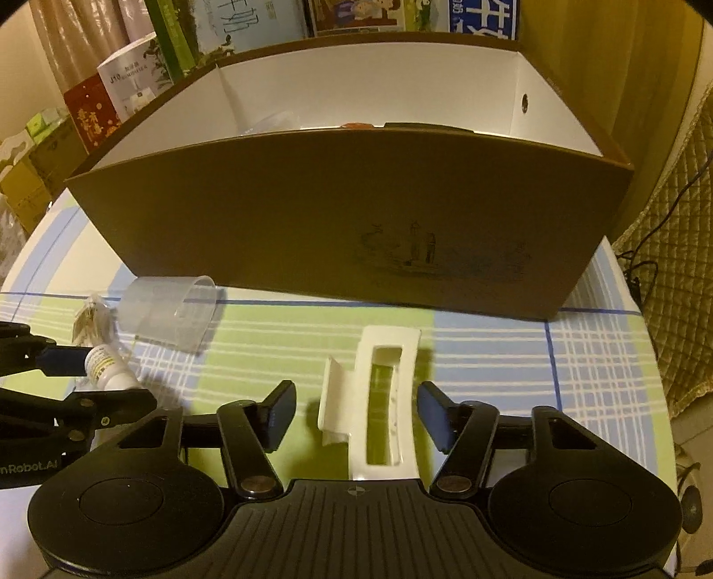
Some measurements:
Q1. Which of the two, the surface at (403, 433) or the white plastic clip @ (379, 401), is further from the camera?
A1. the white plastic clip @ (379, 401)

Q2. Please tell me the depth of the surface at (547, 343) as seen from the camera.
A2. 18.3 centimeters

Q3. So which is further, the surface at (538, 441) or the surface at (382, 188)?
A3. the surface at (382, 188)

Q4. How far from the camera would you say the surface at (457, 185) is?
A4. 12.4 centimeters

